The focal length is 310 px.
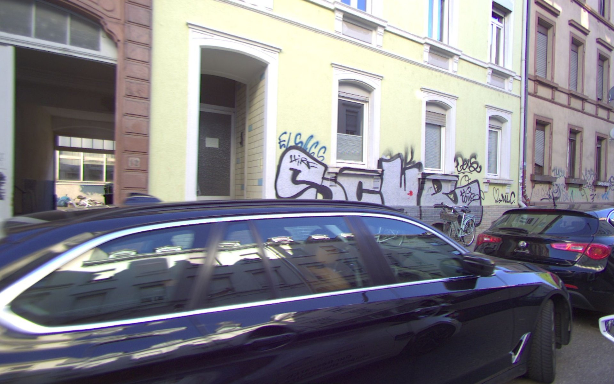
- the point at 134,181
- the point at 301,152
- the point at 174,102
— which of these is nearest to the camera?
the point at 134,181

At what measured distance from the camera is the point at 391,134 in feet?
24.4

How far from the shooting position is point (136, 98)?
4.69m

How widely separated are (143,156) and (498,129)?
10.1 meters

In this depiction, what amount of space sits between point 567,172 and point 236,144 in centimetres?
1328

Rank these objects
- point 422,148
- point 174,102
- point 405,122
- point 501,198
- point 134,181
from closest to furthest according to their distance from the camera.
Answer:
point 134,181 → point 174,102 → point 405,122 → point 422,148 → point 501,198

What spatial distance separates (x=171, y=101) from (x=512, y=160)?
10.2m

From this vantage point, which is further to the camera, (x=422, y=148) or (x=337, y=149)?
(x=422, y=148)

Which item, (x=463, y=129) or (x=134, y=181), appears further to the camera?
(x=463, y=129)

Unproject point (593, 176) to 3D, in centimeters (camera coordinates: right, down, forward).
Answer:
(1261, -78, 1396)

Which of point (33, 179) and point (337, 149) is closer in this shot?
point (337, 149)

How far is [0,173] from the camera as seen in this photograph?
13.6ft

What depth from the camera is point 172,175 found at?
5.05m

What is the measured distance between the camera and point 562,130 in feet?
39.2

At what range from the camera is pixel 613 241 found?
3708 mm

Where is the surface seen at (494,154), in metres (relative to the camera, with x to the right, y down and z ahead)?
(5.90, -1.21, 10.00)

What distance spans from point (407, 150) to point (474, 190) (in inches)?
113

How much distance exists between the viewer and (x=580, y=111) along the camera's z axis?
41.7 feet

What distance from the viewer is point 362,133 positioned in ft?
23.8

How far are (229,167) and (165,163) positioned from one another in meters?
2.72

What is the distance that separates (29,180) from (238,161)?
7940mm

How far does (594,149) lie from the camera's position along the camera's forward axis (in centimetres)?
1398

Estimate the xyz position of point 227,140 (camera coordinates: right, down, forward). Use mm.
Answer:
(-1975, -1263, 7631)
